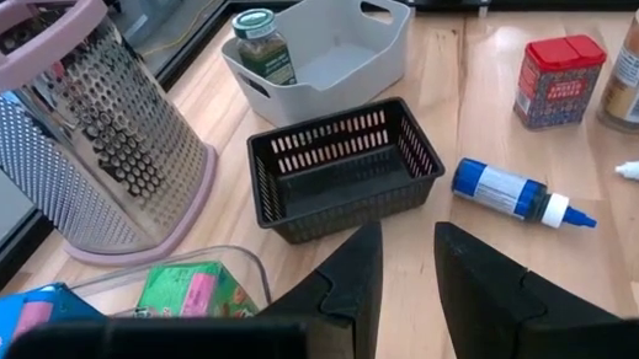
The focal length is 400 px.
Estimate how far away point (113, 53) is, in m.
0.31
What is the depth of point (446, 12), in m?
0.61
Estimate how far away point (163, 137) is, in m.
0.36
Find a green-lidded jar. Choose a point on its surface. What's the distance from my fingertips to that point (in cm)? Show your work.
Where the fingertips would meet: at (410, 242), depth ≈ 11.0 cm
Green-lidded jar: at (262, 48), depth ≈ 42.8 cm
Forward = object depth − fingertip depth = 42.8 − 11.0 = 31.8 cm
Right of the fingertips ≈ -13.0 cm
Down from the fingertips ≈ -15.4 cm
Straight-line distance = √(forward² + right² + down²) = √(31.8² + (-13.0)² + (-15.4)²) = 37.6 cm
